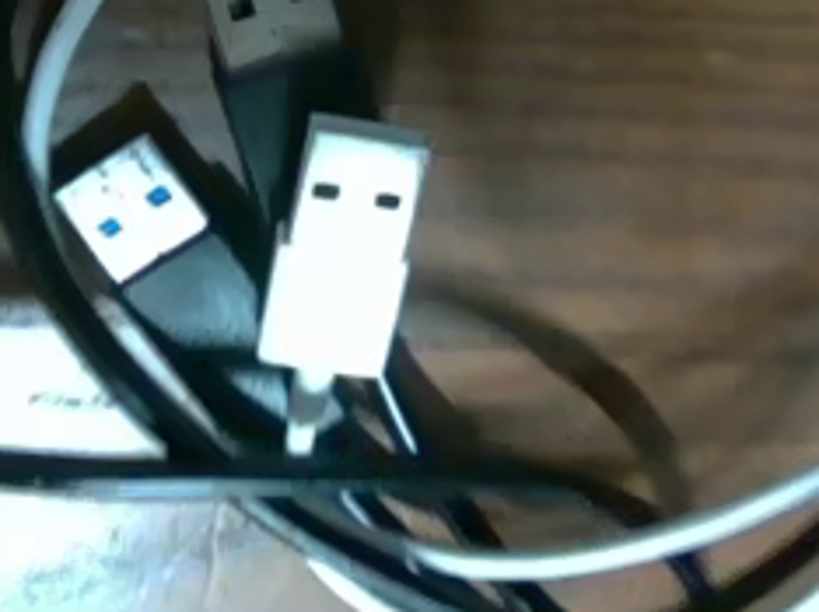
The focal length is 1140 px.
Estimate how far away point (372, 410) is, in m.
0.136
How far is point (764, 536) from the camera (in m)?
0.162
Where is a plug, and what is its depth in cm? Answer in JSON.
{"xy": [344, 236], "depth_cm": 11.3}
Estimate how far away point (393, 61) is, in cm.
11.9
